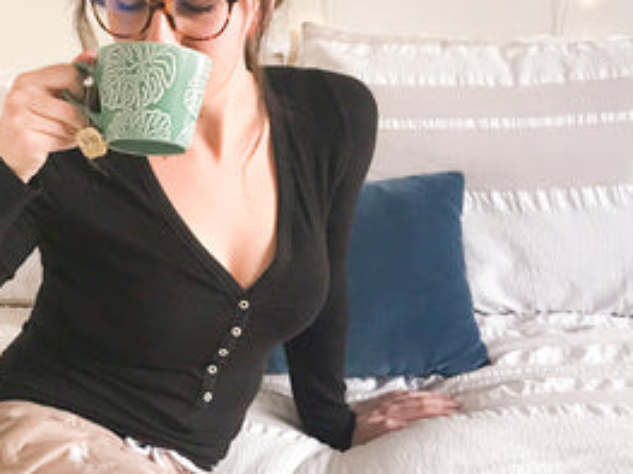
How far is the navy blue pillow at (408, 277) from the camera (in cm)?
162.9
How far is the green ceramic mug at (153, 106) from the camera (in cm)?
89.7
